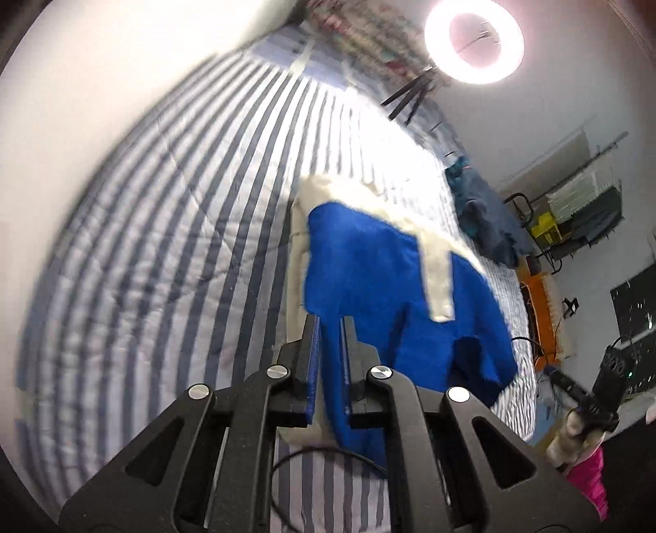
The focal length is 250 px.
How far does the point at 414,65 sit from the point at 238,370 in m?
1.249

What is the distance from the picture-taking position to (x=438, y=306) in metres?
0.249

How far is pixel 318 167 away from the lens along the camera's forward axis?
34.3 centimetres

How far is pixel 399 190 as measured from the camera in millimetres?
444

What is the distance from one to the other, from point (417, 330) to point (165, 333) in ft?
0.685

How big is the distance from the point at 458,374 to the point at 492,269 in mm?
408

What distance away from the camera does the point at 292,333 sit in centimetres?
19.2

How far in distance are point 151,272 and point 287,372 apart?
0.508ft

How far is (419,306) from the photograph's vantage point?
230 mm

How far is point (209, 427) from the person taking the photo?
0.055 m

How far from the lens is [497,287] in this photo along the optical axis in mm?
501

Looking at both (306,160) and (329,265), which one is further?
(306,160)

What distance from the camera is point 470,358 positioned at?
0.741ft

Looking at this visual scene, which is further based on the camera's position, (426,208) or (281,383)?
(426,208)

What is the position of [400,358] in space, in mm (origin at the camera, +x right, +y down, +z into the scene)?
(59, 80, 194)

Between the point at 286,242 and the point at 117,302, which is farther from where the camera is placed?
the point at 286,242

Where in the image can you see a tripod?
(472,42)

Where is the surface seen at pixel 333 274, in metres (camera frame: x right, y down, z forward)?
(0.004, 0.009, 0.179)
